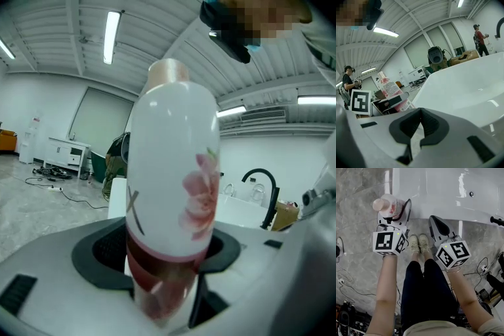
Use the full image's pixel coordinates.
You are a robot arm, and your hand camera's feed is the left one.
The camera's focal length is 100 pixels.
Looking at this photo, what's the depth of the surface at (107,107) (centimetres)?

About 251.1 centimetres

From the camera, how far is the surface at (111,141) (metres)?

About 2.746 metres

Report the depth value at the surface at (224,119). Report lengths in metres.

About 3.246 metres

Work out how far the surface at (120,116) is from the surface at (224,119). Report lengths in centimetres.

About 366.8 centimetres

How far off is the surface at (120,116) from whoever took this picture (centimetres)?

About 277.6 centimetres

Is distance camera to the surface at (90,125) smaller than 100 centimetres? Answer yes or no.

No

